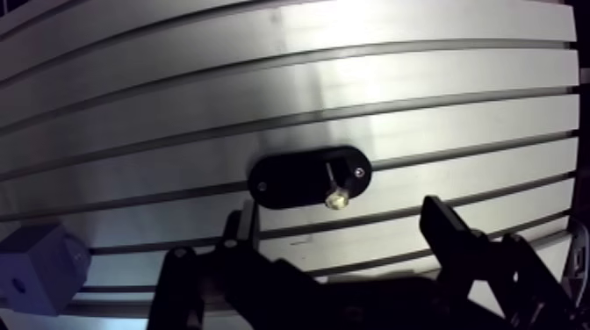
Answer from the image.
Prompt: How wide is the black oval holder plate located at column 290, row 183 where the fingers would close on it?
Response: Somewhere near 4.3 centimetres.

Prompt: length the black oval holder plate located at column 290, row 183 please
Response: Somewhere around 10.4 centimetres.

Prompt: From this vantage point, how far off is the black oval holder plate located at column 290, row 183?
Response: Roughly 27.8 centimetres from the viewpoint.

